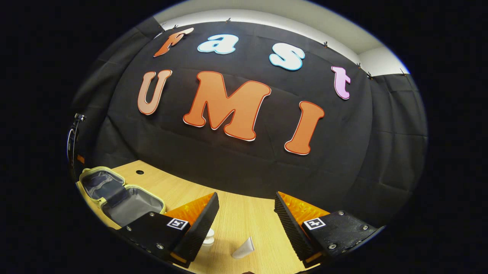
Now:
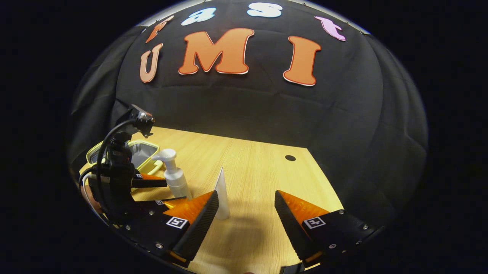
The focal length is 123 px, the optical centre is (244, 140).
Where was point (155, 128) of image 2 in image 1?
[145, 165]
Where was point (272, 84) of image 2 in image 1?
[272, 152]
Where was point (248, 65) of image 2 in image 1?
[256, 132]
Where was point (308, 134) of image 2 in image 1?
[293, 192]
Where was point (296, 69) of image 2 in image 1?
[297, 139]
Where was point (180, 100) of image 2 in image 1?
[178, 148]
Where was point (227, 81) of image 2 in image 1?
[232, 144]
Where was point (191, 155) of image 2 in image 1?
hidden
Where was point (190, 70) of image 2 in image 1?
[196, 122]
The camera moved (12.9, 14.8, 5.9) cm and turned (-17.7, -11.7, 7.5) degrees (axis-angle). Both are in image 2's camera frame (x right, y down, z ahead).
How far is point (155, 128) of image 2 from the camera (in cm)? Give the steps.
Match in image 1: (145, 165)
Lens distortion: too large to triangulate
Depth by eye ≈ 70.5 cm
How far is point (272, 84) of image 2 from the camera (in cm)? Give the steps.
Match in image 1: (272, 152)
Lens distortion: too large to triangulate
Depth by eye ≈ 48.2 cm
